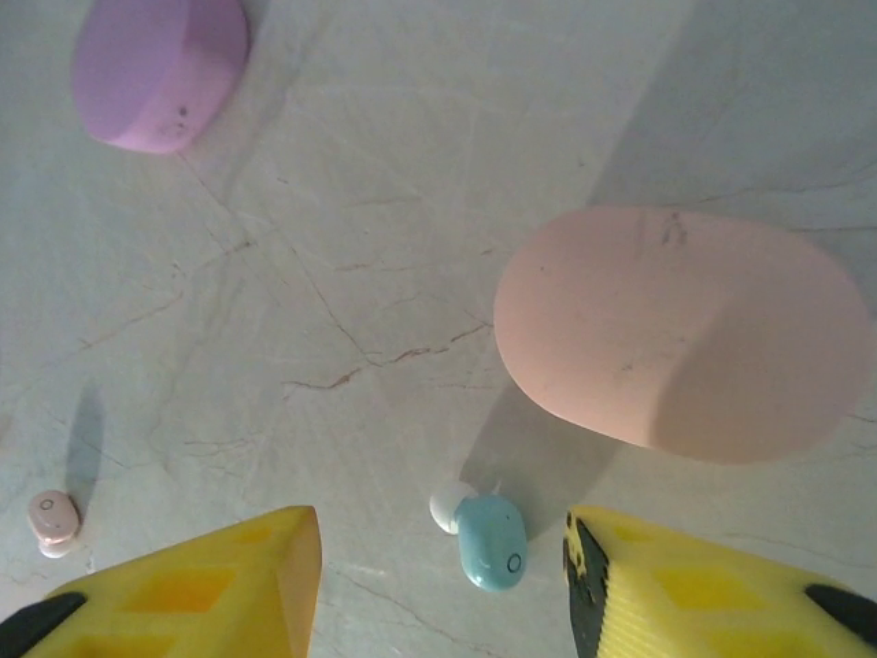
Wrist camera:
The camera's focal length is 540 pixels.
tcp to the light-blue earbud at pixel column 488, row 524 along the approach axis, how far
That'd be 2.2 cm.
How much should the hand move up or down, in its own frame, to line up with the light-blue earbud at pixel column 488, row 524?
Move the gripper 2.1 cm down.
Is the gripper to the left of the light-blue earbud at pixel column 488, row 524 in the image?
Yes.
